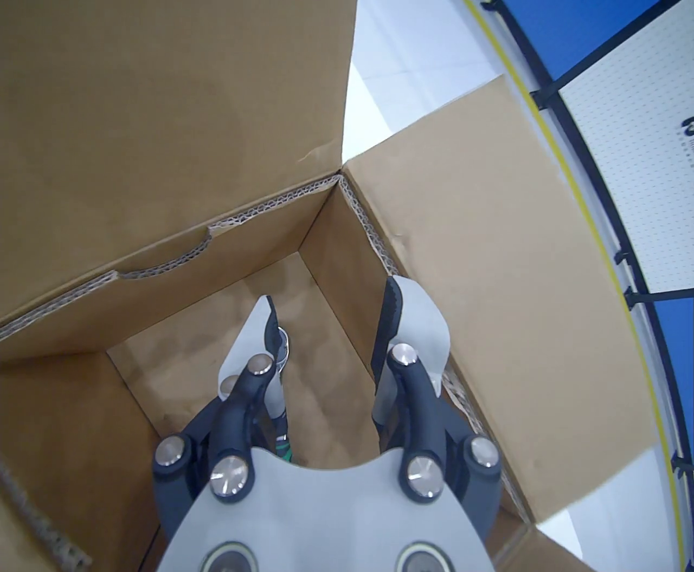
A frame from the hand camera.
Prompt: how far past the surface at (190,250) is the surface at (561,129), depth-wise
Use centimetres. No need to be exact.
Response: about 141 cm

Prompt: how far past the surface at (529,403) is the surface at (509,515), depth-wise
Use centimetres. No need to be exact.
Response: about 3 cm

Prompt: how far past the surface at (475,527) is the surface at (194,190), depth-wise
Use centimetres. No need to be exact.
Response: about 6 cm

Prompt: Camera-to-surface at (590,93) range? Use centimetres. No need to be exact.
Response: about 132 cm

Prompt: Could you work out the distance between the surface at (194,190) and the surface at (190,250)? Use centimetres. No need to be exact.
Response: about 5 cm

